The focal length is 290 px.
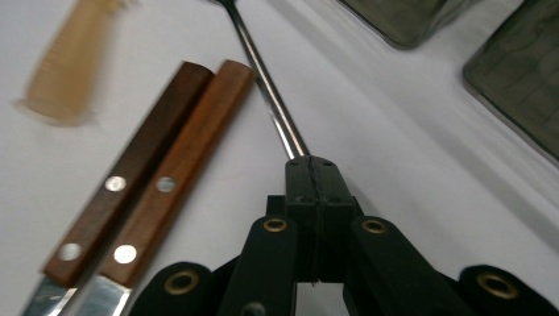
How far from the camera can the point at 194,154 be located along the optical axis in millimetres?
111

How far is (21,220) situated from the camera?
0.111 metres

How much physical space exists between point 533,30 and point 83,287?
180mm

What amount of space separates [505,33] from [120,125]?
158 mm

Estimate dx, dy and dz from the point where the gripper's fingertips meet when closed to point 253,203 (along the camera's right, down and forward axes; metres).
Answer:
(-0.019, 0.011, 0.001)

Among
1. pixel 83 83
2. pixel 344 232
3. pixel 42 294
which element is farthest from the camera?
pixel 83 83

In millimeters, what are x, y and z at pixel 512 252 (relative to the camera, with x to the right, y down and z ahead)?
(87, 35, 106)

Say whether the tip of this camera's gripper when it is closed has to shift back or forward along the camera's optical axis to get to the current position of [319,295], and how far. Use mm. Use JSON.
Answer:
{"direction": "back", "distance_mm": 19}

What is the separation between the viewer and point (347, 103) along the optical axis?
12.9 centimetres

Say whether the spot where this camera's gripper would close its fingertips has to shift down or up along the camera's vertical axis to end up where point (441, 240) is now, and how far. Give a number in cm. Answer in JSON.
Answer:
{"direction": "down", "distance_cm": 2.5}

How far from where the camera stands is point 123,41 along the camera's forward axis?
0.469 ft

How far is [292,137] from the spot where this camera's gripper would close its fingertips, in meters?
0.019

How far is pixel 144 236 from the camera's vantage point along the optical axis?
0.330 ft

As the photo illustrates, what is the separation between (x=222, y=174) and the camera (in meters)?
0.118

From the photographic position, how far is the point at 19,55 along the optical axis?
14.0cm

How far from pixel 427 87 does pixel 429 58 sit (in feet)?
0.056

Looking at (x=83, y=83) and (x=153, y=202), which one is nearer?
(x=153, y=202)

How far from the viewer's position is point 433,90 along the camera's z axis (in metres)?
0.132

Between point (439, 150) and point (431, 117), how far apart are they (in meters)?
0.016

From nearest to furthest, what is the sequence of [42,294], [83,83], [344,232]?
[344,232]
[42,294]
[83,83]

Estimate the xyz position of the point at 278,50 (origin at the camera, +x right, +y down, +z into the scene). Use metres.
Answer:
(0.000, -0.052, 0.140)

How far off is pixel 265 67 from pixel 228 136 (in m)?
0.039

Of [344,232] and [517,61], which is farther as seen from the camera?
[517,61]

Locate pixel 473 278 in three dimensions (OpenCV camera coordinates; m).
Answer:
(0.038, 0.023, 0.055)

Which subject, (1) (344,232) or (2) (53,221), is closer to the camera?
(1) (344,232)

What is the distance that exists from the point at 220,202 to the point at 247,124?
3.6cm

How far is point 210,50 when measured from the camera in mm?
140
